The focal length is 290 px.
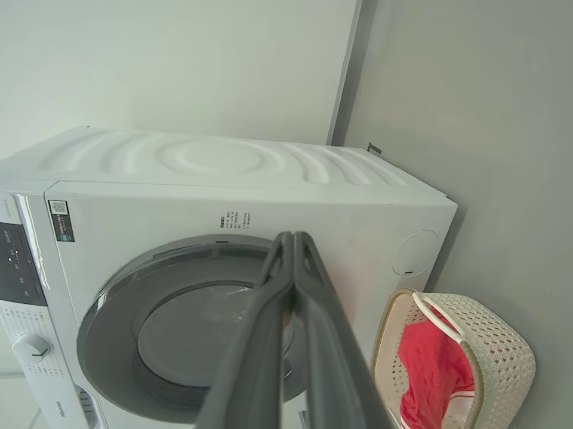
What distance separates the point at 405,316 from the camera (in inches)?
19.15

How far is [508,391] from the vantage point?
13.51 inches

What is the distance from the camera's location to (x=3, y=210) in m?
0.311

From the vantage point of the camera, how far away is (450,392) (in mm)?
427

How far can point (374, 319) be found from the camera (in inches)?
20.96

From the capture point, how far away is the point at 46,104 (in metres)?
0.703

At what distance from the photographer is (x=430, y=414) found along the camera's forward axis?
431mm

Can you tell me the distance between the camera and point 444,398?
42.8 cm

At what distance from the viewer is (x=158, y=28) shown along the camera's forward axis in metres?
0.692
